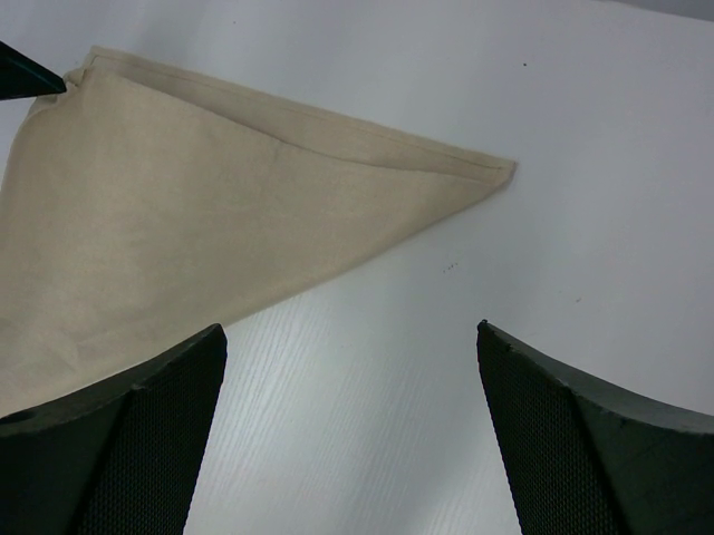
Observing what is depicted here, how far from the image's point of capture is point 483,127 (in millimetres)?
395

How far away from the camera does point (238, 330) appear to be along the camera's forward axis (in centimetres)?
40.7

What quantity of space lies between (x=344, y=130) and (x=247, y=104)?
111mm

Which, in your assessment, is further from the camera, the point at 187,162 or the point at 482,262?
the point at 187,162

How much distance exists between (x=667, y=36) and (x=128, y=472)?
49.5 cm

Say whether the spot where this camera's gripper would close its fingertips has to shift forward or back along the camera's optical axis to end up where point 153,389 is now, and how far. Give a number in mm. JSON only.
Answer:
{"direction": "back", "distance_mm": 55}

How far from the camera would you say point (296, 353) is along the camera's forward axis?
39.2 cm

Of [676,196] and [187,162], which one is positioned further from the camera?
[187,162]

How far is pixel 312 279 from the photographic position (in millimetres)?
401

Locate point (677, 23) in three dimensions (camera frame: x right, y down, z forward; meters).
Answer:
(0.281, -0.213, 0.377)

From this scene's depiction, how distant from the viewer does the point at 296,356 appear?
0.391 m

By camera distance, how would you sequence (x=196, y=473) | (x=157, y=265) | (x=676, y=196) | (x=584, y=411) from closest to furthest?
1. (x=584, y=411)
2. (x=196, y=473)
3. (x=676, y=196)
4. (x=157, y=265)

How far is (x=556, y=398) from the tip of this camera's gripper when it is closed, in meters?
0.074

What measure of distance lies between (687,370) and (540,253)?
138 millimetres

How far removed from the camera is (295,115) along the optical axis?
1.430 ft

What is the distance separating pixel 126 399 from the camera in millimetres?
84

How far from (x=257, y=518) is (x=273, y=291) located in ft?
0.649

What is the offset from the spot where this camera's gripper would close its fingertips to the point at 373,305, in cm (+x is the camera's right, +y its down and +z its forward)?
(1.8, 1.2, 23.7)

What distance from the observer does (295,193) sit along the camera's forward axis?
1.377ft

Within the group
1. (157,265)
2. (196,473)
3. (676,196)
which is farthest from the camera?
(157,265)

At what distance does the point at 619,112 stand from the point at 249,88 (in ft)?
1.154

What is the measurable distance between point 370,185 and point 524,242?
14.5cm

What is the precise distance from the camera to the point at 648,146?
36.3 centimetres

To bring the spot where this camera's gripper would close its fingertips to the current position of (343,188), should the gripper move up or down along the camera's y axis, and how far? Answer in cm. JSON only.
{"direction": "up", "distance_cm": 9.6}

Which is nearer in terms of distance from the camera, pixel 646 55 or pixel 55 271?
pixel 646 55

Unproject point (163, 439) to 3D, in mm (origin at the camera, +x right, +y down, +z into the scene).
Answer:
(-44, 39, 99)

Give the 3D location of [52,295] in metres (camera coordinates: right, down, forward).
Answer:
(-0.318, 0.029, 0.454)
